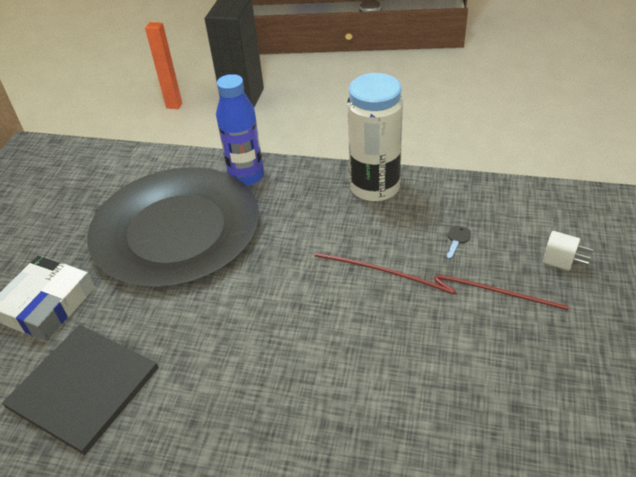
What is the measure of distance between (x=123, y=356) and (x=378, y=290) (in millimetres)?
273

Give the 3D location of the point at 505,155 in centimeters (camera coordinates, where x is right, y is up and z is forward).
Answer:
(55.9, 24.8, 194.0)

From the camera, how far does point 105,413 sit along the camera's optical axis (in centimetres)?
60.8

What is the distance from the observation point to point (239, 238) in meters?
0.757

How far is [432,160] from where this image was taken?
6.381 ft

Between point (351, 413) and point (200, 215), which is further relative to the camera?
point (200, 215)

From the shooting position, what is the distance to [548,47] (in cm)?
236.3

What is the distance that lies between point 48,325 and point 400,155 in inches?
17.15

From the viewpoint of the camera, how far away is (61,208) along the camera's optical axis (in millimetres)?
834

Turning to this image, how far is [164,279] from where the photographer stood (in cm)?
71.9

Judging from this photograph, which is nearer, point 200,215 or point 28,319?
point 28,319

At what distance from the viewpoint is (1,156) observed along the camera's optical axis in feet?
3.026

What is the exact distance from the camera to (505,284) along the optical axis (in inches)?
27.60

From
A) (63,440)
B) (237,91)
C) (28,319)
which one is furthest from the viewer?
(237,91)

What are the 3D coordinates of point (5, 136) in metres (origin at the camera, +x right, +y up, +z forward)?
(-0.453, 0.148, 0.940)

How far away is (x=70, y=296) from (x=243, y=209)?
0.223 metres

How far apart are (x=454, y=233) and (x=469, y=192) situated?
7.9 centimetres

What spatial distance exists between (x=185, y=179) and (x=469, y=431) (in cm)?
47.4

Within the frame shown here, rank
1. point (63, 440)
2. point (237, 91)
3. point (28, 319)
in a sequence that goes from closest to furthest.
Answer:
1. point (63, 440)
2. point (28, 319)
3. point (237, 91)

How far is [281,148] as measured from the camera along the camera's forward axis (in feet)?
6.664

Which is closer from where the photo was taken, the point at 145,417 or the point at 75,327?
the point at 145,417

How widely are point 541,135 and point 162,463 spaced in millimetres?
1721

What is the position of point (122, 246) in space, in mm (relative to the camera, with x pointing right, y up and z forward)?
(-231, -10, 768)
